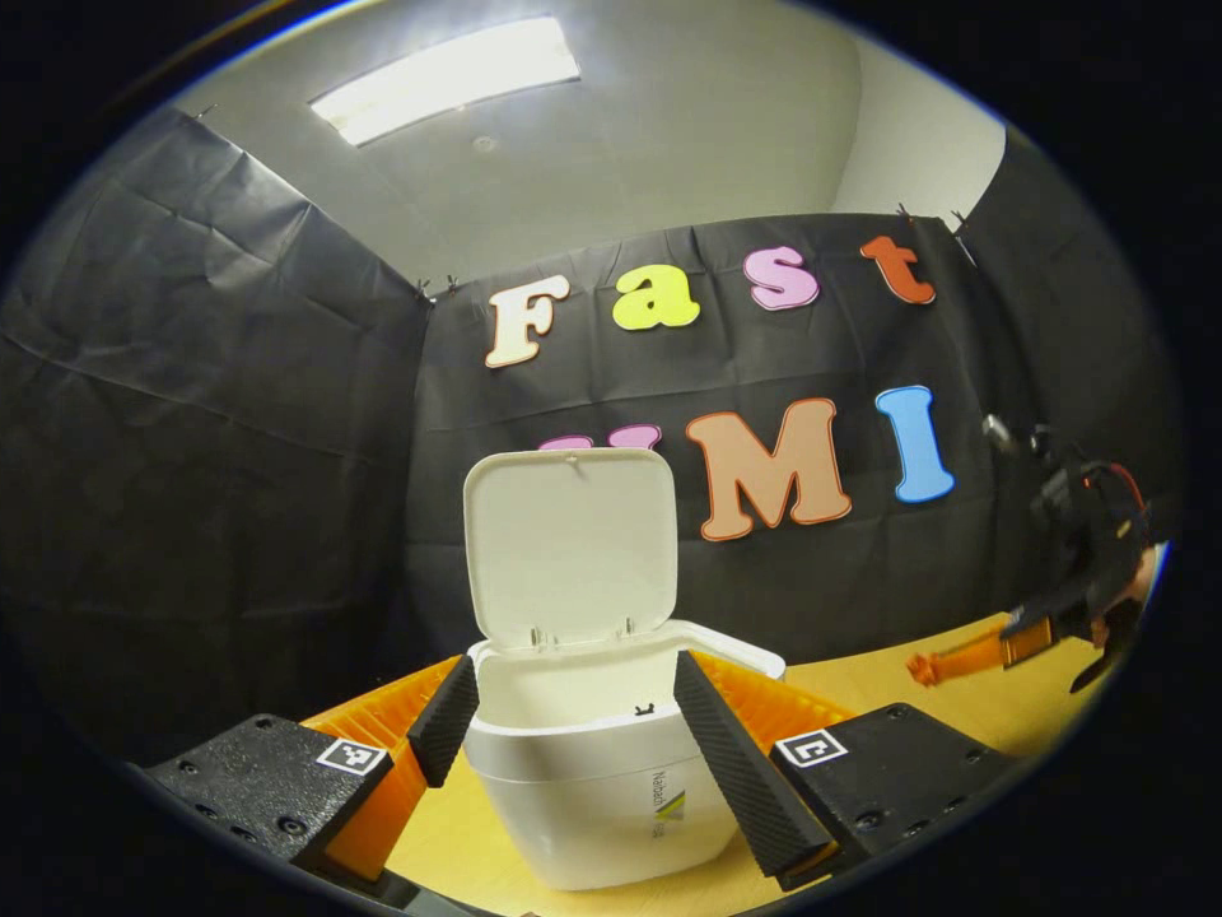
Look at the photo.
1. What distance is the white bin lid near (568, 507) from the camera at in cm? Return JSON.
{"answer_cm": 34.2}
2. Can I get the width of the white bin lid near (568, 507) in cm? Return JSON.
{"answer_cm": 19.0}
